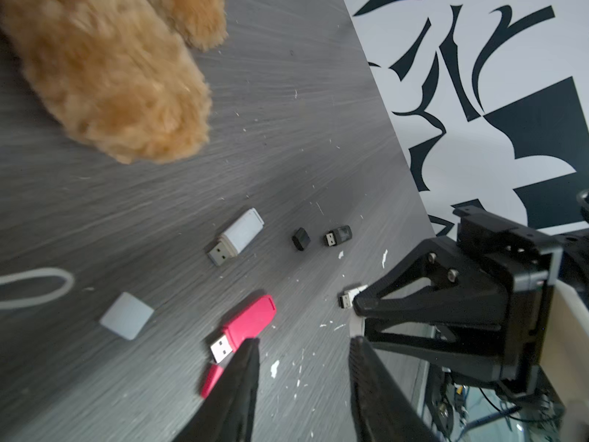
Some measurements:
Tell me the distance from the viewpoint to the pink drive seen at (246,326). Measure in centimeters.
Approx. 17.5 centimeters.

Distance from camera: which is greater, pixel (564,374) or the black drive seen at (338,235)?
The black drive seen at (338,235).

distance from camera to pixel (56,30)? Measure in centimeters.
Approx. 9.0 centimeters.

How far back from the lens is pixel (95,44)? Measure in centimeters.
Approx. 9.1 centimeters.

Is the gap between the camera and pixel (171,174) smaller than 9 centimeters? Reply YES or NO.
NO.

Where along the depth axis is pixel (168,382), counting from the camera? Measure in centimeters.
Approx. 14.2 centimeters.

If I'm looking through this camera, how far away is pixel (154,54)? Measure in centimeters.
Approx. 10.0 centimeters.

